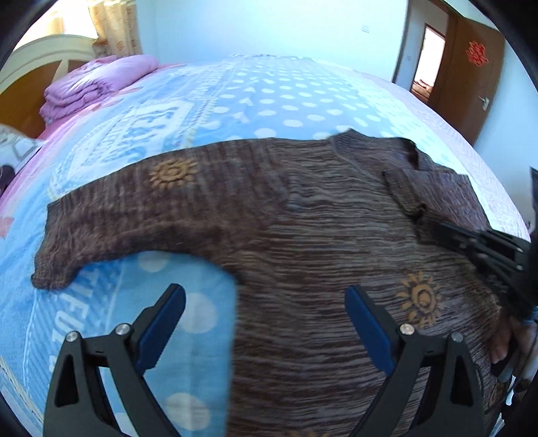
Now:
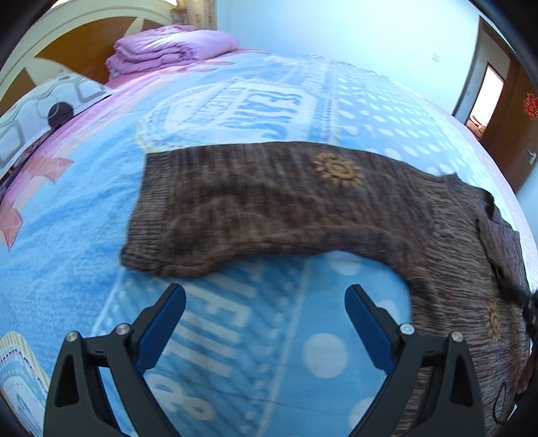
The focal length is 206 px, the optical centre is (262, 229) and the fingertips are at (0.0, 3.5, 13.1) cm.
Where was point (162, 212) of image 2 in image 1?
[51, 246]
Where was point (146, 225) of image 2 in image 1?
[41, 257]
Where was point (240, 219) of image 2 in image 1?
[86, 241]
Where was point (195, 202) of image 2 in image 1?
[68, 234]
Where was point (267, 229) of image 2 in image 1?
[91, 245]
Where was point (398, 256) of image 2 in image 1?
[206, 244]
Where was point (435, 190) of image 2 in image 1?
[313, 155]
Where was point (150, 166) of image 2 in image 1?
[50, 213]
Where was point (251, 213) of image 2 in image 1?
[92, 234]
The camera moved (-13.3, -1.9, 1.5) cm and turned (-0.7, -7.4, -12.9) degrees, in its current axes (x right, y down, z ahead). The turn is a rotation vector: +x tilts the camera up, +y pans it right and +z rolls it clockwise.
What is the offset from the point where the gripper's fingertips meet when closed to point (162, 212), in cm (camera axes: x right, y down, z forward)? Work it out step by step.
In image 1: (51, 246)
Lens distortion: too large to triangulate
Depth: about 14.7 cm
Right of the camera: about -7.8 cm
Down from the camera: about -1.3 cm
From the fingertips = (right, down, depth) - fingertips = (-7.8, -1.3, 14.7) - (0.0, 3.5, 13.1) = (-7.8, -4.8, 1.6) cm
Between the fingers? no
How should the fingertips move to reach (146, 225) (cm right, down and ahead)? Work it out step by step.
In image 1: (41, 257)
Lens distortion: too large to triangulate
Depth: about 13.8 cm
Right of the camera: about -8.8 cm
Down from the camera: about -0.3 cm
From the fingertips = (right, down, depth) - fingertips = (-8.8, -0.3, 13.8) - (0.0, 3.5, 13.1) = (-8.8, -3.8, 0.7) cm
Between the fingers? no
